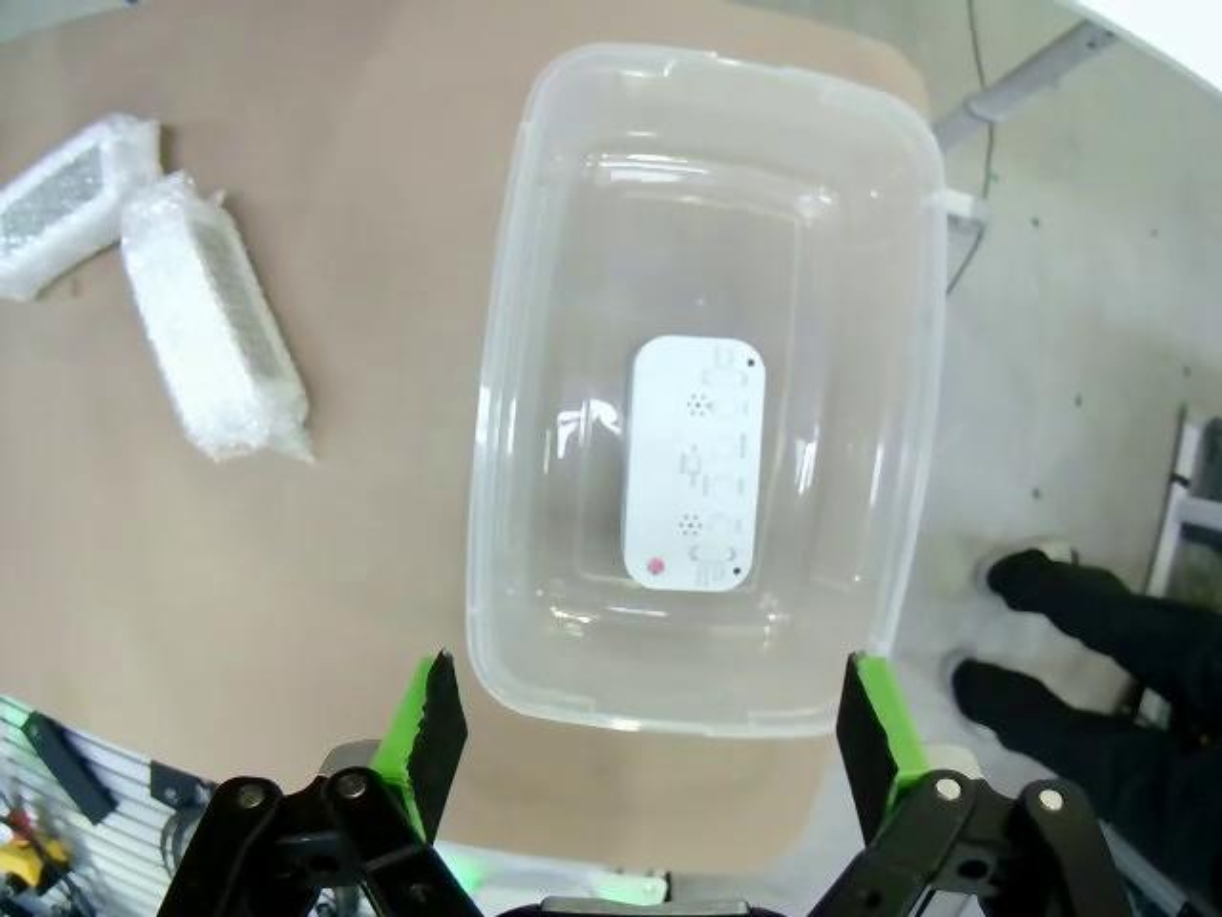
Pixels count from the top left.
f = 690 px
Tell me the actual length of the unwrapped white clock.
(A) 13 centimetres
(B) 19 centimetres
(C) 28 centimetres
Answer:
(A) 13 centimetres
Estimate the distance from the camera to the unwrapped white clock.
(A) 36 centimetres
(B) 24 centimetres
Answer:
(A) 36 centimetres
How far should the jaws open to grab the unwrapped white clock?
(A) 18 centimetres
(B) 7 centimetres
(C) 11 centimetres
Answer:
(B) 7 centimetres
